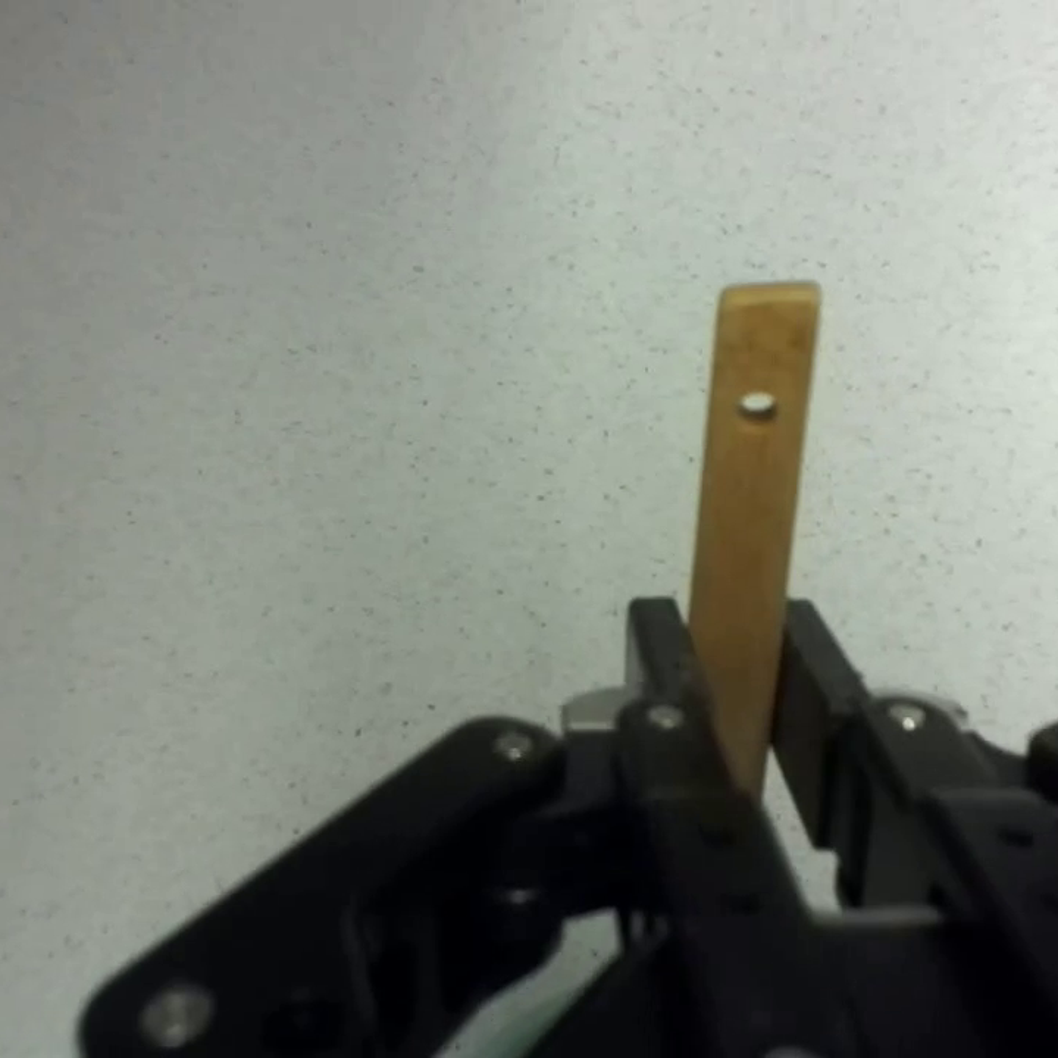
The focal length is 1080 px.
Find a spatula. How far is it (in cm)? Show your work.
Location: (754, 485)
Edge pixels: (696, 530), (792, 539)
Size in the image = sqrt((792 - 696)^2 + (539 - 530)^2) = 96 px
Physical size ≈ 1.3 cm
Depth = focal length * physical size / size in the image = 1080 * 1.3 / 96 = 14.6 cm
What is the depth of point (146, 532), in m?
0.43
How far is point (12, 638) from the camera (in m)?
0.44
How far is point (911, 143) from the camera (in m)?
0.37
